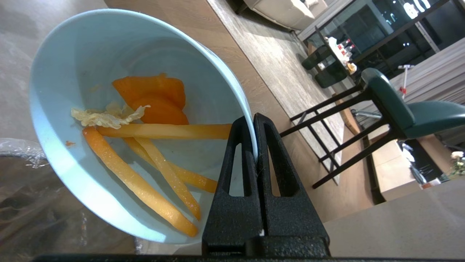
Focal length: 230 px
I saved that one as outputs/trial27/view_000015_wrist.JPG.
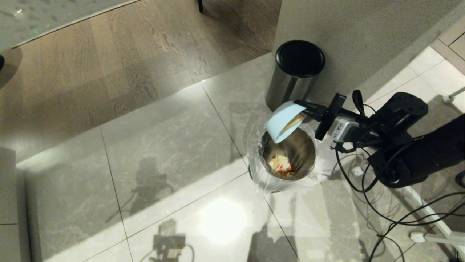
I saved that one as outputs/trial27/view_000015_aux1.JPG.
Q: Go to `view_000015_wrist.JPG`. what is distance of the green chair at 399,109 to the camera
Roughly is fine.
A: 1.1 m
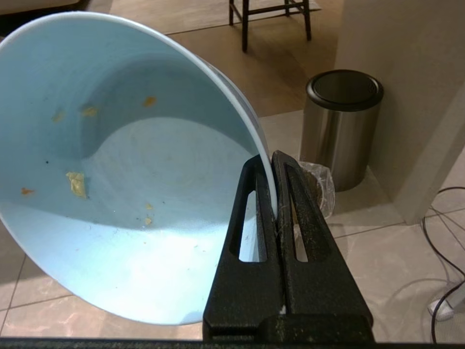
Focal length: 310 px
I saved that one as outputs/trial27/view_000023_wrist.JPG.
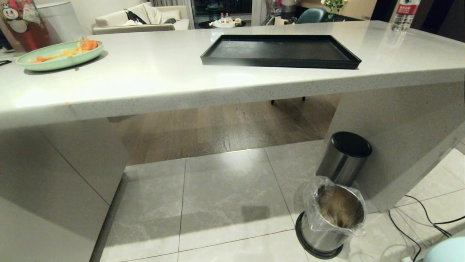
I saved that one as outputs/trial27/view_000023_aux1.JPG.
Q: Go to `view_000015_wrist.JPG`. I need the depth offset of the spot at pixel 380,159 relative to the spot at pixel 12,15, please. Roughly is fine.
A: 2.0 m
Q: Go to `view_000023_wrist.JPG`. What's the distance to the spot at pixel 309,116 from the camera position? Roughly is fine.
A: 0.9 m
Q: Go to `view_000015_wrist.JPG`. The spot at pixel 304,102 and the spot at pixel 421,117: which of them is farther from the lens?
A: the spot at pixel 304,102
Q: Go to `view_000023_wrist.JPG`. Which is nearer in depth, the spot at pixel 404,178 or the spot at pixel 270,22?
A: the spot at pixel 404,178
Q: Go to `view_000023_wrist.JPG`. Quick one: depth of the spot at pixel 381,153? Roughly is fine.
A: 0.9 m
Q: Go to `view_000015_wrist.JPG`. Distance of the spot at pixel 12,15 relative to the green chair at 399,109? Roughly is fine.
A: 1.4 m
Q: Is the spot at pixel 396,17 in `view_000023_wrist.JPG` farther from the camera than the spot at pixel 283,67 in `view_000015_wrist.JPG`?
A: no
